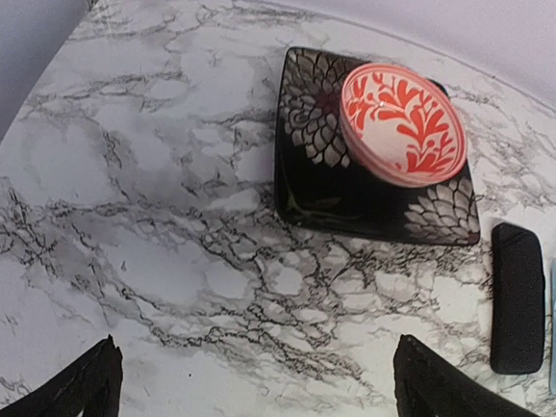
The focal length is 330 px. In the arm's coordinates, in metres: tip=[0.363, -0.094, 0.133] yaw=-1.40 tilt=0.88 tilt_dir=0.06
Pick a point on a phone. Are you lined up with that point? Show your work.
Phone: pixel (518, 316)
Spot straight below the gripper: (235, 348)
Gap right in the picture: about 0.266 m
Gap up in the picture: about -0.006 m, ignoring height (the point only appears above the landing spot because of the viewpoint)
Picture right, in the arm's axes = (cos(yaw), sin(yaw)) = (cos(-1.40), sin(-1.40)) = (0.170, -0.985)
Picture up, in the arm's axes = (-sin(yaw), cos(yaw)) = (0.985, 0.170)
Move = gap right * picture right + gap up * picture up = 0.266 * (0.170, -0.985) + (-0.006) * (0.985, 0.170) = (0.039, -0.263) m
Target = tip + move = (0.363, -0.094) + (0.039, -0.263) = (0.402, -0.357) m
Length of the move = sqrt(0.039^2 + (-0.263)^2) = 0.266 m
Lined up (within 0.02 m)? 0.266 >= 0.02, so no
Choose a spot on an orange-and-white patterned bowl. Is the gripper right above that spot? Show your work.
Orange-and-white patterned bowl: pixel (403, 128)
Spot straight below the gripper: (235, 348)
Gap right in the picture: about 0.150 m
Gap up in the picture: about 0.177 m
Picture right, in the arm's axes = (cos(yaw), sin(yaw)) = (cos(-1.40), sin(-1.40)) = (0.170, -0.985)
Picture up, in the arm's axes = (-sin(yaw), cos(yaw)) = (0.985, 0.170)
Move = gap right * picture right + gap up * picture up = 0.150 * (0.170, -0.985) + 0.177 * (0.985, 0.170) = (0.200, -0.118) m
Target = tip + move = (0.363, -0.094) + (0.200, -0.118) = (0.563, -0.212) m
Length of the move = sqrt(0.200^2 + (-0.118)^2) = 0.232 m
Lined up (within 0.02 m)? 0.232 >= 0.02, so no
